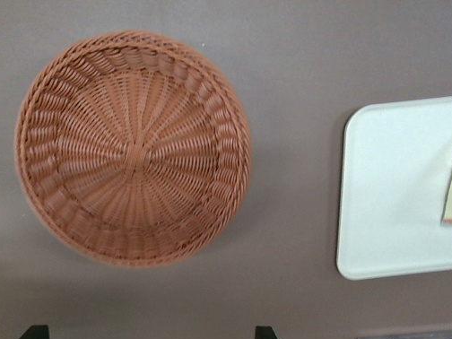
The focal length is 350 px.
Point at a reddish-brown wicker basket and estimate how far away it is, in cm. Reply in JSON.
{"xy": [134, 148], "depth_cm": 46.7}
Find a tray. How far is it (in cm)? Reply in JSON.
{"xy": [394, 188], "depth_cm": 51.2}
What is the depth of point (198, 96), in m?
0.435
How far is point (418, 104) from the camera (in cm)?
47.0
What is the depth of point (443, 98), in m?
0.469
